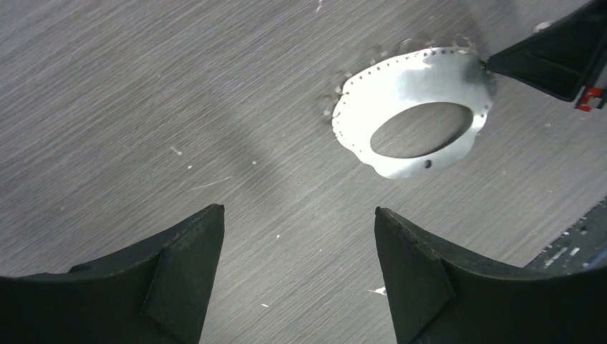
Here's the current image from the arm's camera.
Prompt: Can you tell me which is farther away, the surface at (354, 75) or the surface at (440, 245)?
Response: the surface at (354, 75)

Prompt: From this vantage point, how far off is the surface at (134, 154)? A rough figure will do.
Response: 26 centimetres

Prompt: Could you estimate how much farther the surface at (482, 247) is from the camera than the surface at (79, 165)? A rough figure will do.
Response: 10 centimetres

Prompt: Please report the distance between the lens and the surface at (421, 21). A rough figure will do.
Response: 30 centimetres

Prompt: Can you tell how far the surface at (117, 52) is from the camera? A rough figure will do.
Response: 25 centimetres

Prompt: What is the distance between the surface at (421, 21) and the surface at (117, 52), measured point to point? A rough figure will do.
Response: 28 centimetres

